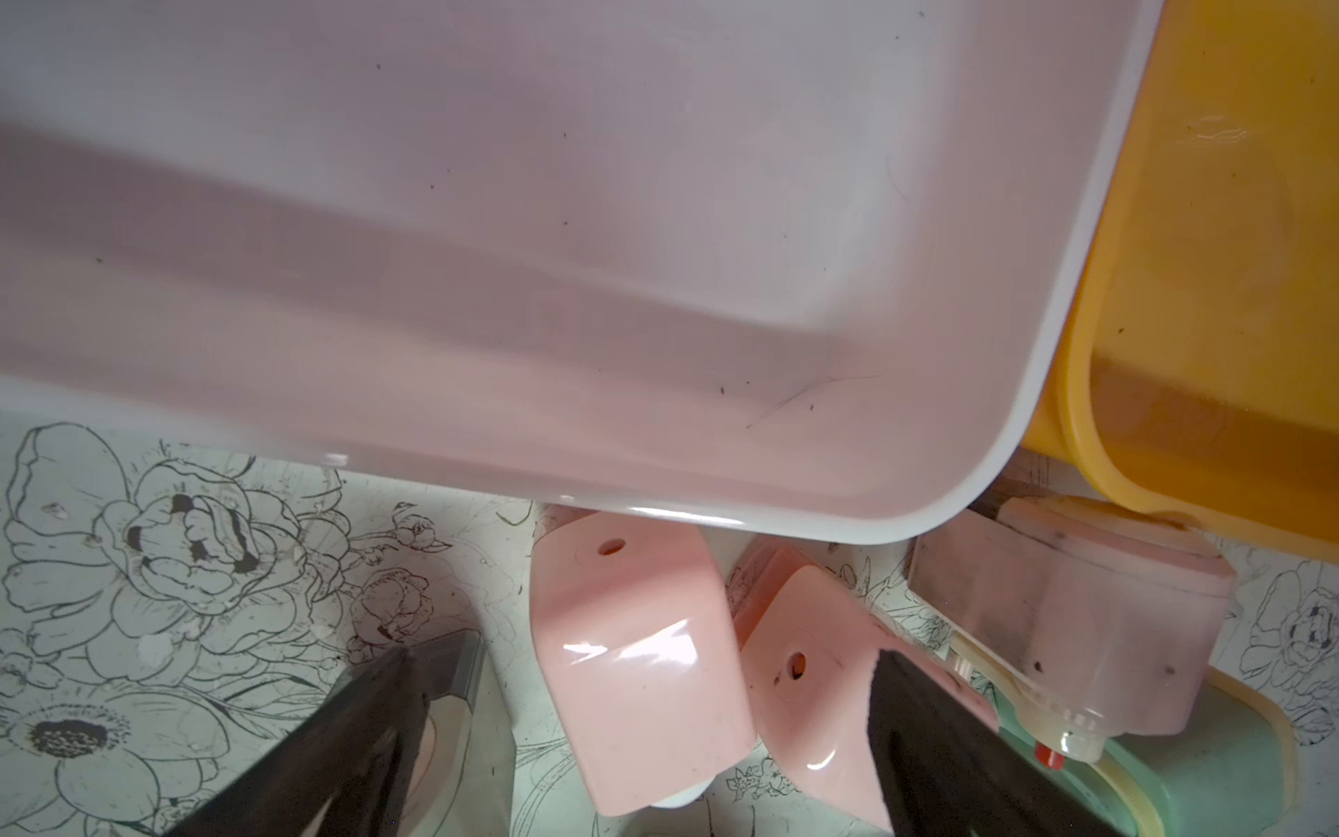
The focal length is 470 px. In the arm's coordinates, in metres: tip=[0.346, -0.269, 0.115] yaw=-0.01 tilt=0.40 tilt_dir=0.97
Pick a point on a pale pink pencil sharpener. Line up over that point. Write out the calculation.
Pale pink pencil sharpener: pixel (630, 612)
Where the gripper would land: (624, 604)
Offset right in the image ~ 0.002 m
Offset up in the image ~ -0.002 m
Image right, in the arm's axes = (cos(yaw), sin(yaw)) = (cos(-0.01), sin(-0.01)) = (1.000, -0.010)
Image up, in the arm's axes = (-sin(yaw), cos(yaw)) = (0.010, 1.000)
Move = offset right * image right + offset up * image up = 0.002 * (1.000, -0.010) + (-0.002) * (0.010, 1.000) = (0.002, -0.002) m
New position = tip + move = (0.346, -0.269) + (0.002, -0.002) = (0.348, -0.271) m
Length of the move = sqrt(0.002**2 + (-0.002)**2) = 0.003 m
Already lined up (within 0.02 m)? 0.003 < 0.02, so yes
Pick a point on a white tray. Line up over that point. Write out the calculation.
White tray: pixel (644, 257)
Where the gripper would land: (624, 604)
Offset right in the image ~ 0.021 m
Offset up in the image ~ 0.092 m
Image right, in the arm's axes = (cos(yaw), sin(yaw)) = (cos(-0.01), sin(-0.01)) = (1.000, -0.010)
Image up, in the arm's axes = (-sin(yaw), cos(yaw)) = (0.010, 1.000)
Move = offset right * image right + offset up * image up = 0.021 * (1.000, -0.010) + 0.092 * (0.010, 1.000) = (0.022, 0.092) m
New position = tip + move = (0.346, -0.269) + (0.022, 0.092) = (0.368, -0.177) m
Length of the move = sqrt(0.022**2 + 0.092**2) = 0.095 m
Already lined up (within 0.02 m)? 0.095 >= 0.02, so no
